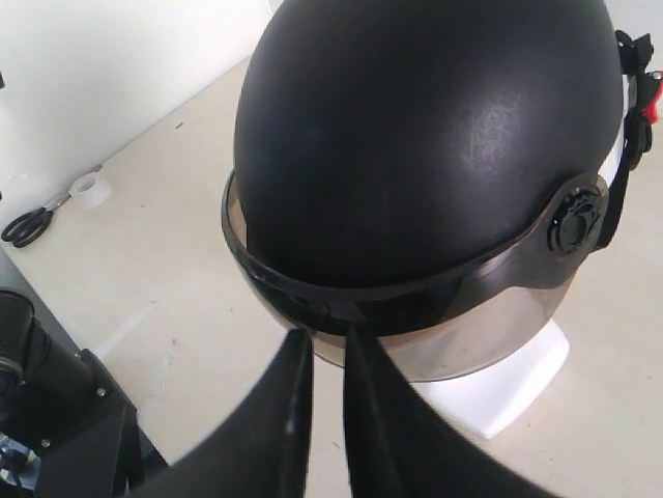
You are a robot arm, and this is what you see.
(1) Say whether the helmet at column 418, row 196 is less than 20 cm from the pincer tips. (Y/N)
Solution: Y
